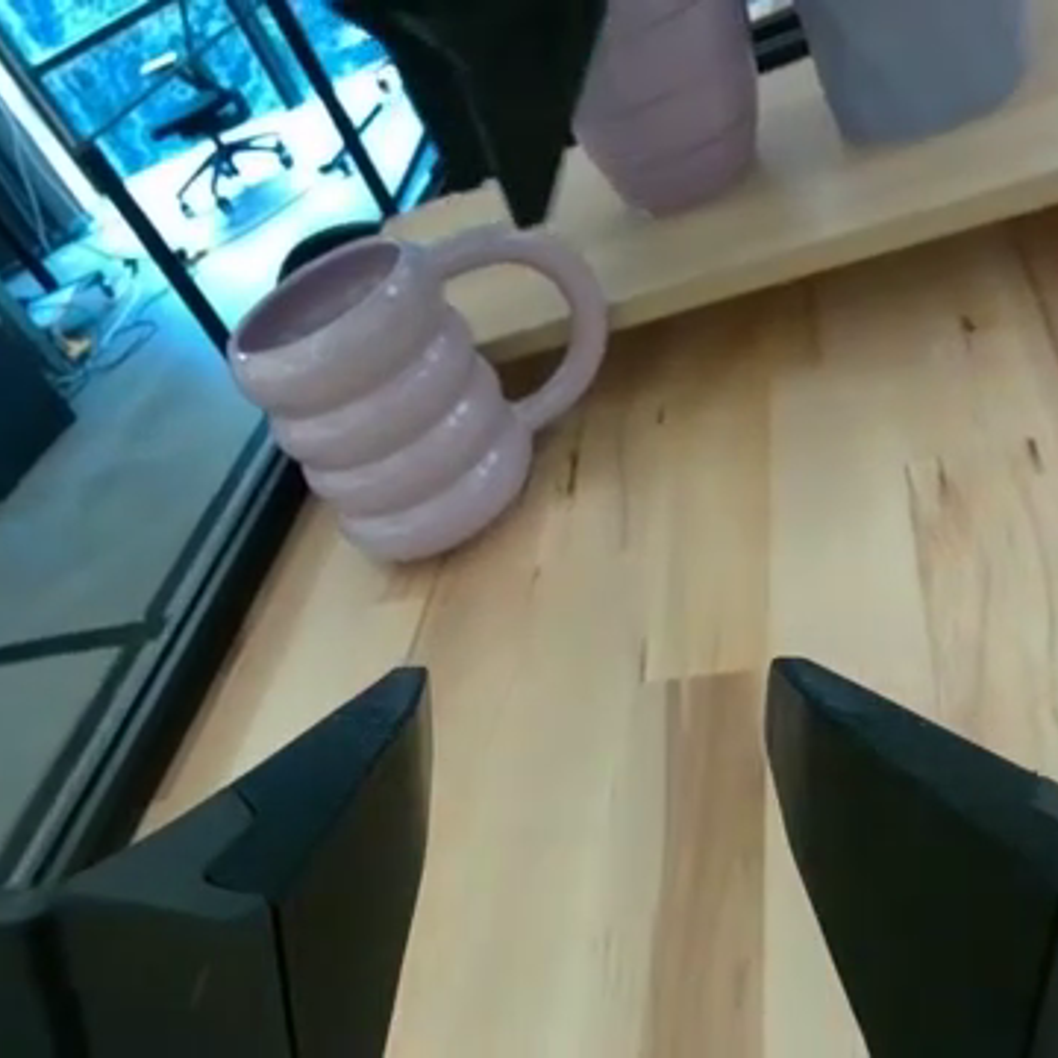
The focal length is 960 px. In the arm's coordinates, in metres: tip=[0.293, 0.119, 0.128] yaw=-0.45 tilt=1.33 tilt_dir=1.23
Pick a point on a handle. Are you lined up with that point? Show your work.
Handle: pixel (480, 248)
Spot straight below the gripper: below the image
Gap right in the image ≈ -0.034 m
Gap up in the image ≈ 0.270 m
Image right, in the arm's axes = (cos(yaw), sin(yaw)) = (cos(-0.45), sin(-0.45)) = (0.900, -0.435)
Image up, in the arm's axes = (-sin(yaw), cos(yaw)) = (0.435, 0.900)
Move = gap right * image right + gap up * image up = -0.034 * (0.900, -0.435) + 0.270 * (0.435, 0.900) = (0.087, 0.258) m
Target = tip + move = (0.293, 0.119) + (0.087, 0.258) = (0.380, 0.377) m
Distance to move = sqrt(0.087^2 + 0.258^2) = 0.272 m
Lined up (within 0.02 m)? 0.272 >= 0.02, so no
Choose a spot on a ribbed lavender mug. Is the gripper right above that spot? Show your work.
Ribbed lavender mug: pixel (368, 380)
Spot straight below the gripper: below the image
Gap right in the image ≈ -0.081 m
Gap up in the image ≈ 0.223 m
Image right, in the arm's axes = (cos(yaw), sin(yaw)) = (cos(-0.45), sin(-0.45)) = (0.900, -0.435)
Image up, in the arm's axes = (-sin(yaw), cos(yaw)) = (0.435, 0.900)
Move = gap right * image right + gap up * image up = -0.081 * (0.900, -0.435) + 0.223 * (0.435, 0.900) = (0.024, 0.236) m
Target = tip + move = (0.293, 0.119) + (0.024, 0.236) = (0.317, 0.355) m
Distance to move = sqrt(0.024^2 + 0.236^2) = 0.237 m
Lined up (within 0.02 m)? 0.237 >= 0.02, so no
